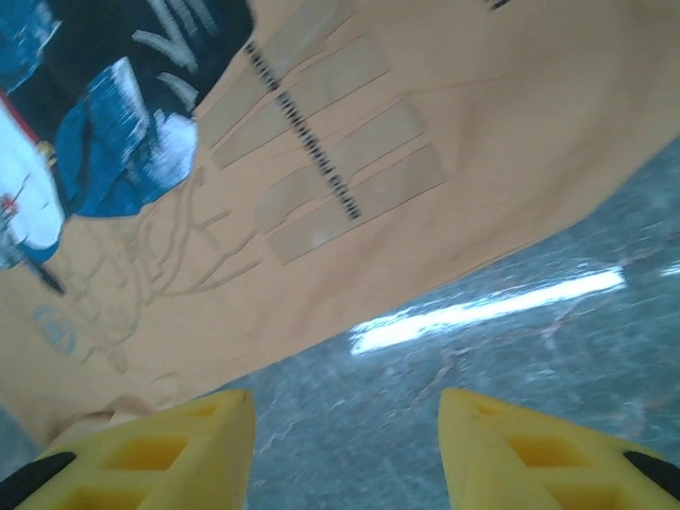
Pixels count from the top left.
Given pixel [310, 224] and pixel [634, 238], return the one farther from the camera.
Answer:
pixel [310, 224]
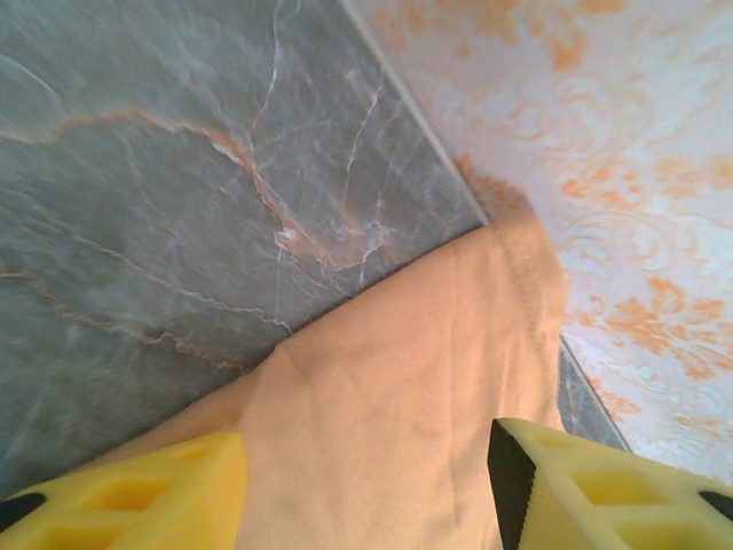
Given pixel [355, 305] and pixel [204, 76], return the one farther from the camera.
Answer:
pixel [355, 305]
